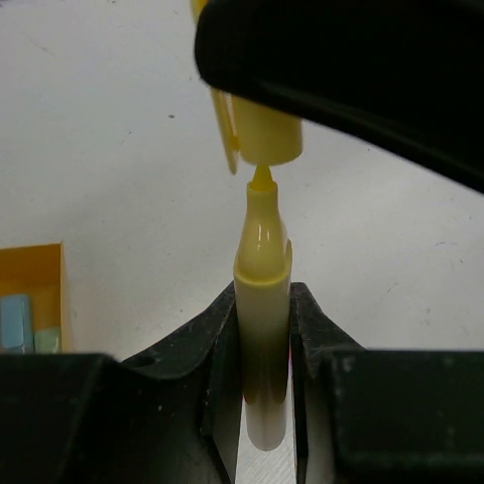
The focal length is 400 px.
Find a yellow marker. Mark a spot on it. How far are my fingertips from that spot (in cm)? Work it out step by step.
Where the fingertips would meet: at (269, 290), depth ≈ 14.9 cm
Yellow marker: at (263, 259), depth ≈ 9.2 cm
Ahead = object depth - fingertip depth = 9.2 - 14.9 = -5.7 cm
Right of the fingertips ≈ 0.1 cm
Down from the fingertips ≈ -1.4 cm
Distance = √(ahead² + right² + down²) = √((-5.7)² + 0.1² + (-1.4)²) = 5.9 cm
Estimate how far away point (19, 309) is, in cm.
30.3
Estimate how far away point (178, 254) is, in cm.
39.0
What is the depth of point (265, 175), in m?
0.090
